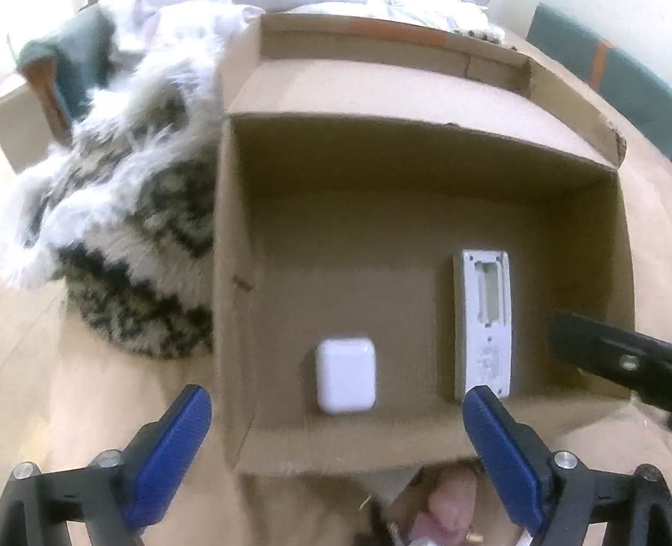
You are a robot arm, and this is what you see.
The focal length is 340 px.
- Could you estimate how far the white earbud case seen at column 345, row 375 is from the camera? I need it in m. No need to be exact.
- Around 0.22 metres.
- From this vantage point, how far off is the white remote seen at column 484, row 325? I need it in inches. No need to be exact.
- 10 inches or so.
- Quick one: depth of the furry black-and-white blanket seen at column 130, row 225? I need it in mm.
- 216 millimetres from the camera.
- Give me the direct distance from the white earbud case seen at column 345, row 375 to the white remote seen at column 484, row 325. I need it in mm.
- About 112 millimetres apart.
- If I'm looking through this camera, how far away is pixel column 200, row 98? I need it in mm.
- Estimated at 202 millimetres.
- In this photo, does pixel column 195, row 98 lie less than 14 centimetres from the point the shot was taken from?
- No.
